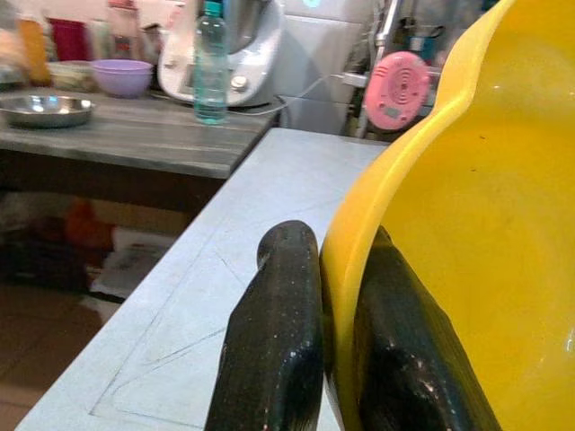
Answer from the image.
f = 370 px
The distance from the camera to pixel 144,151 is 568 mm.
Pixel 506,264 sits 131 mm from the camera.
The distance between the lens and pixel 533,267 is 133 mm.
Looking through the camera, pixel 479,320 is about 130 mm away.
As the crow flies, pixel 506,264 to pixel 479,320 is 22 mm.
The photo places pixel 205,204 at a depth of 577 mm.
Looking through the camera, pixel 160,390 is about 202 mm away.
The range from the camera to pixel 348,276 is 63 mm.
